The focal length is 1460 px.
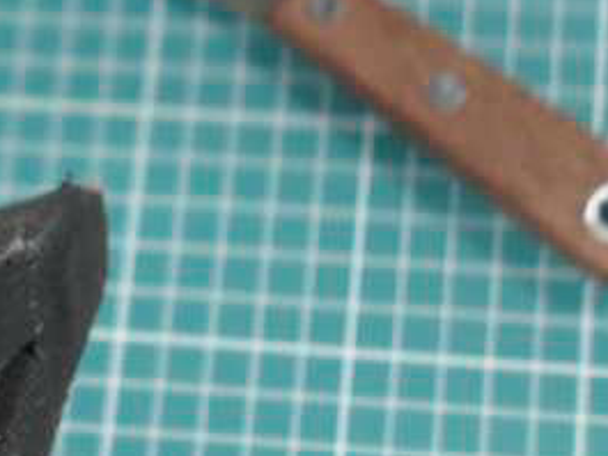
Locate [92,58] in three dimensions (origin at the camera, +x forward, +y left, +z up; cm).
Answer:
(33.3, 4.8, 3.9)

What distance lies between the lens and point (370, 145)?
32.1 centimetres

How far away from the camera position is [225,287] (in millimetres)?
319

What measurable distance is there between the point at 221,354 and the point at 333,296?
0.03 meters

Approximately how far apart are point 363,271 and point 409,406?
0.03 metres

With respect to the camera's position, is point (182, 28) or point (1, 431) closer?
point (1, 431)

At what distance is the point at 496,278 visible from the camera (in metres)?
0.31

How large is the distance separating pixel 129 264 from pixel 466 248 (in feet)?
0.24

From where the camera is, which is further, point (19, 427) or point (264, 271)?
point (264, 271)

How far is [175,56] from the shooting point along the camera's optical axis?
33.1 cm

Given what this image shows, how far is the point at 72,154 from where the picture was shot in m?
0.33

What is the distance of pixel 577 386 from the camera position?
0.30m

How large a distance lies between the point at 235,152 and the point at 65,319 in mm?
175

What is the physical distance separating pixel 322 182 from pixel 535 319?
55mm

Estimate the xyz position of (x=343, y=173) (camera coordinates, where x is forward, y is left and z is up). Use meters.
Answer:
(0.321, -0.009, 0.012)

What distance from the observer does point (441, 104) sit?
0.30 metres

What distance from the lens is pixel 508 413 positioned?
30.6cm

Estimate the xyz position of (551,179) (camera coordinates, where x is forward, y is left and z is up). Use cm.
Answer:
(29.8, -5.1, 1.0)

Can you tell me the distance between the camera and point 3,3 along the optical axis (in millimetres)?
338

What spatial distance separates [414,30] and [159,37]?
61 mm
